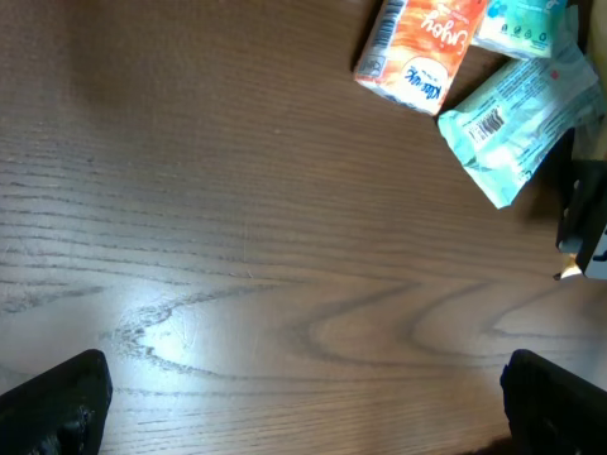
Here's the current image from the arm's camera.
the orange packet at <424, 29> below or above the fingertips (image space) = above
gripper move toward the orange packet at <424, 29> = 65 millimeters to the right, 72 millimeters up, 173 millimeters forward
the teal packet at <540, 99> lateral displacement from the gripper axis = 156 millimeters to the right
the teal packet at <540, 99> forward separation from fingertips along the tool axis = 207 millimeters
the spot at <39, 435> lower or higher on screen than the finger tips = lower
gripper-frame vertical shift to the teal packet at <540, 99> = 31 millimeters up
